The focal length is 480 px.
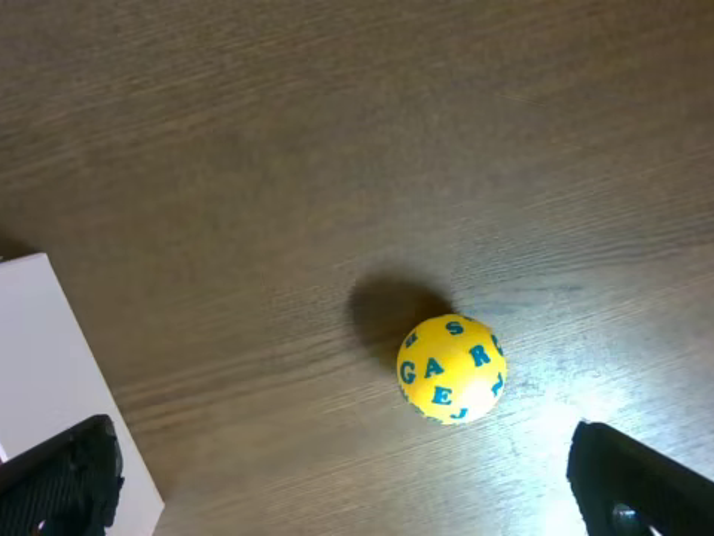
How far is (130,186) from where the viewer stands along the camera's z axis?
28.9cm

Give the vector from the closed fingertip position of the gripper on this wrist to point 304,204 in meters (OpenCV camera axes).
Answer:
(-0.032, -0.074, 0.208)

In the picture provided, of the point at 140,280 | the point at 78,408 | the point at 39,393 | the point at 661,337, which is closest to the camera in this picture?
the point at 39,393

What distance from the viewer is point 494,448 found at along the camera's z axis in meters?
0.35

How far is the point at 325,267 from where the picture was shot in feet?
1.02

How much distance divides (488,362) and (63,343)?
246 millimetres

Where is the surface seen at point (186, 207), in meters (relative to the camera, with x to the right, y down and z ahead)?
(-0.105, -0.037, 0.295)

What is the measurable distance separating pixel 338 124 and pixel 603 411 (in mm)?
277

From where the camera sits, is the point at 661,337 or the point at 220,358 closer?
the point at 220,358

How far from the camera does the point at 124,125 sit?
0.930ft

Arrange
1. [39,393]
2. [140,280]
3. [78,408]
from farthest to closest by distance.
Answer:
[140,280]
[78,408]
[39,393]

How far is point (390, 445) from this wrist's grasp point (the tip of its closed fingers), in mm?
259

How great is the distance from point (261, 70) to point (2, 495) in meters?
0.27

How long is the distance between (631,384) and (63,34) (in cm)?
43.5

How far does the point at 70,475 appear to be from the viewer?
77 mm

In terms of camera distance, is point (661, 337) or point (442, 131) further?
point (661, 337)

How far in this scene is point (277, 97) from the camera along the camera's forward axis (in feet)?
0.95

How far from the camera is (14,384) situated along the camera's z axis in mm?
233

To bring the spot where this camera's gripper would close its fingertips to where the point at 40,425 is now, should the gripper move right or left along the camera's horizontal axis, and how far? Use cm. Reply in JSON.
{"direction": "left", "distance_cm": 16.0}

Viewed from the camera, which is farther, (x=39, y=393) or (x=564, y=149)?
(x=564, y=149)

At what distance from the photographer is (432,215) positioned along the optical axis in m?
0.31

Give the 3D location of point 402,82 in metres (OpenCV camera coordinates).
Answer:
(0.028, -0.115, 0.298)

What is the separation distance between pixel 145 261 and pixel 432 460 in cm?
23.6

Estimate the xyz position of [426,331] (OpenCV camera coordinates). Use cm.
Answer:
(4.0, 3.7, 28.3)

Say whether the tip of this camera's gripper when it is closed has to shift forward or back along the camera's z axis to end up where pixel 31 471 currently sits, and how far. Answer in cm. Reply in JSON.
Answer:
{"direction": "back", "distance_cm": 2.6}

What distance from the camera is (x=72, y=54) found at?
10.79 inches

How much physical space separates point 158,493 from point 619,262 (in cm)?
35.2
